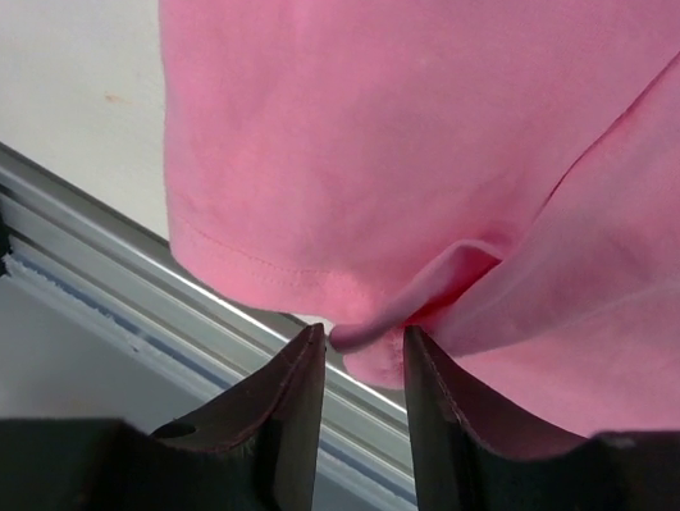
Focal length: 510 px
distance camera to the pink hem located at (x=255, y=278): 17.9 centimetres
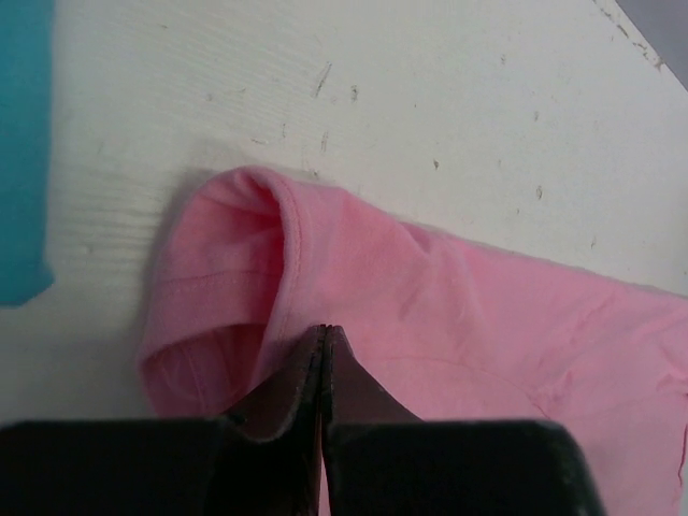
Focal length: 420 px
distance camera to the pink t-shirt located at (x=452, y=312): 19.6 centimetres
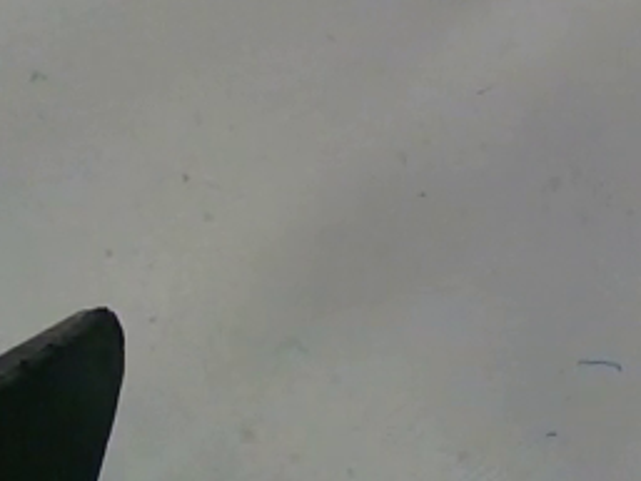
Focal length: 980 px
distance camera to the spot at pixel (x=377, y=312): 41.5 centimetres
